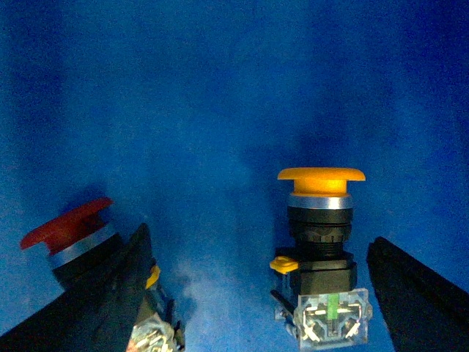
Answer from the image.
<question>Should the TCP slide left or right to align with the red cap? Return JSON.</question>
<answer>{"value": "left"}</answer>
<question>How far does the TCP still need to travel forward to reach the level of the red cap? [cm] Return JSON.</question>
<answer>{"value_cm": 3.1}</answer>
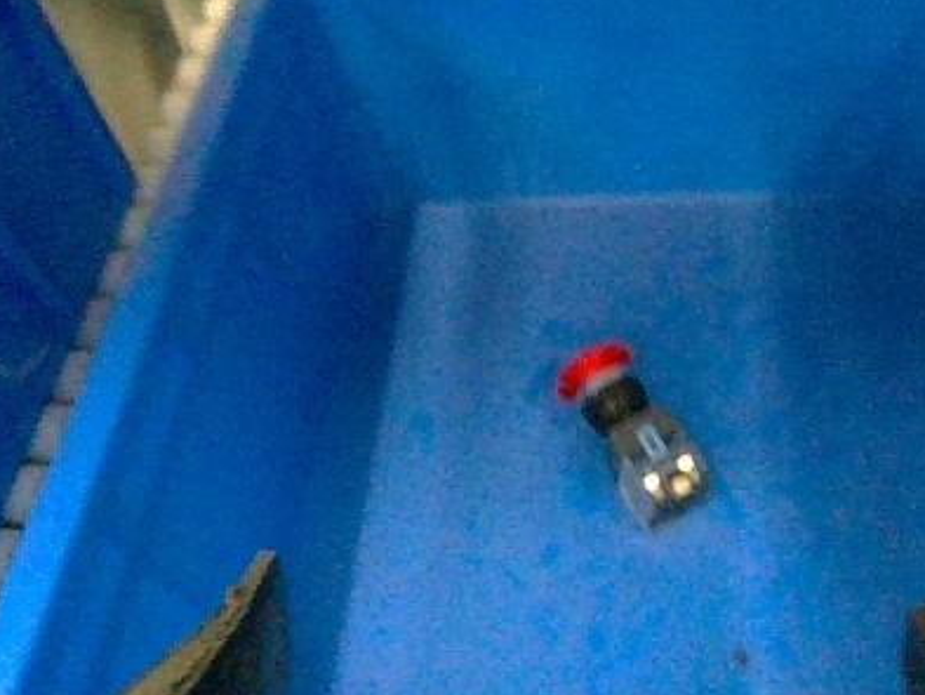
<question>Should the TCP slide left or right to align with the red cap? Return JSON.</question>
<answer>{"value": "right"}</answer>
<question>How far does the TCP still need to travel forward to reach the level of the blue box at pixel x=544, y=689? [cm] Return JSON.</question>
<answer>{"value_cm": 19.3}</answer>
